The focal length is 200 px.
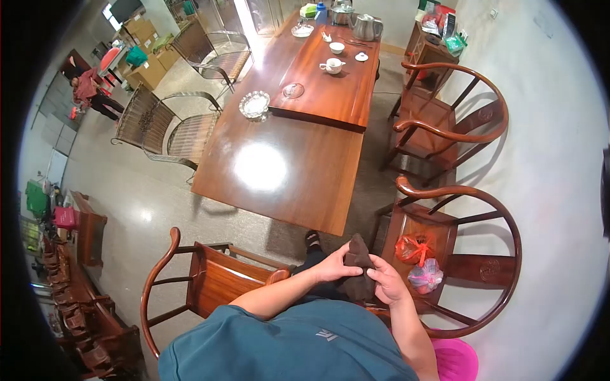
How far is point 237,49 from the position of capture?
2.256 metres

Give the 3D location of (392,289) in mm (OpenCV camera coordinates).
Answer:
(164, 211, 370)

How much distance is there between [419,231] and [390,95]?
161.8cm

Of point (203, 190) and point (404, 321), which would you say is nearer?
point (404, 321)

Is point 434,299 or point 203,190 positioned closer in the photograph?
point 203,190

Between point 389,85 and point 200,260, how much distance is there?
2419 mm

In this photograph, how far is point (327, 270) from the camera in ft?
1.469

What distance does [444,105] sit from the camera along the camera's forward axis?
1.250 m

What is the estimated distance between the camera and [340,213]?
2.435 feet

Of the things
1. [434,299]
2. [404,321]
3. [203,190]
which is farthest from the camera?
[434,299]

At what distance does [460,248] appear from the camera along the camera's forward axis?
922 mm

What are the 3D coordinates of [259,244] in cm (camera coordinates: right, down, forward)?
(-45.6, 40.6, 144.9)

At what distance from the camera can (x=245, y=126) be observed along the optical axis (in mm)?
855

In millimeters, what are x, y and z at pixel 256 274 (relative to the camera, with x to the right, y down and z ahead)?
(-316, 421, 915)

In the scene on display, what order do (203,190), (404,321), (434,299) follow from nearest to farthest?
(404,321) → (203,190) → (434,299)

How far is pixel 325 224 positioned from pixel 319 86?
0.646 meters

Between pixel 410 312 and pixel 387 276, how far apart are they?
0.114 meters

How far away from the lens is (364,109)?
0.794 meters

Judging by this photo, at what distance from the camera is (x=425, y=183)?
1523mm

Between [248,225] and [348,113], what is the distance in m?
1.164

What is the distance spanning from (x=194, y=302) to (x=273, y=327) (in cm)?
107.1

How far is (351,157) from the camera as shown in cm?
78.7
